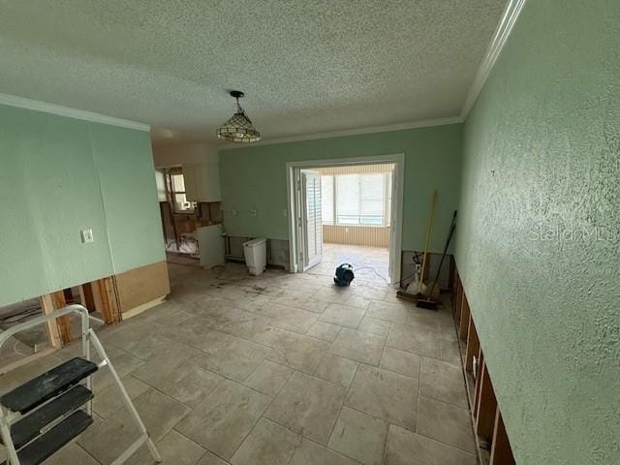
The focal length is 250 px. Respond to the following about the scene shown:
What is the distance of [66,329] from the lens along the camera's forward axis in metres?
2.70

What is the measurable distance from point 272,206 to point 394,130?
2456mm

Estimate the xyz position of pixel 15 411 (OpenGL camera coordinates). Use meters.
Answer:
(-1.36, -0.82, -1.13)

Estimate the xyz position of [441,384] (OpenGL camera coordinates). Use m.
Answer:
(1.07, -1.24, -2.00)

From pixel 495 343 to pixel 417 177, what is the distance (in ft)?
8.93

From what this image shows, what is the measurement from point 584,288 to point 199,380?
2494 millimetres

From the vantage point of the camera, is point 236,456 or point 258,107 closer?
point 236,456

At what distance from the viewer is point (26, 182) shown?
7.62ft

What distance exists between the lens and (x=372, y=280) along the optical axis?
4285 mm

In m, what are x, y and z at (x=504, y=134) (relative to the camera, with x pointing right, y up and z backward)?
(1.07, 0.54, -1.35)

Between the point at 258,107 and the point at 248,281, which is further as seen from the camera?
the point at 248,281

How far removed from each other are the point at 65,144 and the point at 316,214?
3.70 metres

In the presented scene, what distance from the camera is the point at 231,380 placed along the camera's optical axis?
2104 millimetres

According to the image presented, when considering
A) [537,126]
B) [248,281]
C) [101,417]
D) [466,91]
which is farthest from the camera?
[248,281]

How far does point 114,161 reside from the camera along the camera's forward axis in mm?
2969

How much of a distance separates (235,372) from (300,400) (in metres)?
0.67

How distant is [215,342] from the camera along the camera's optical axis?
2621 millimetres

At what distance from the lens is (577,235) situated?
2.10ft

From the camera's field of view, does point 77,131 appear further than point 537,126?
Yes

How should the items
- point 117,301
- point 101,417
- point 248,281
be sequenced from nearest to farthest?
point 101,417 → point 117,301 → point 248,281

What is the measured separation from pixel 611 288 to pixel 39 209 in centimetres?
381

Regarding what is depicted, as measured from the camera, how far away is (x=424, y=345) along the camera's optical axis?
250 cm

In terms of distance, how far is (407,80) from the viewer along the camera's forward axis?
6.86ft
